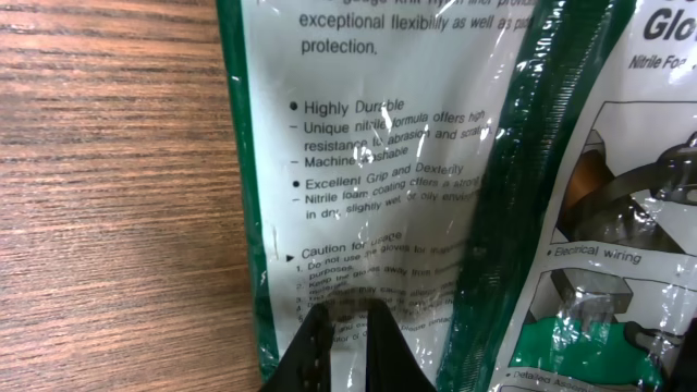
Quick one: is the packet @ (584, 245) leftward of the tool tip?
no
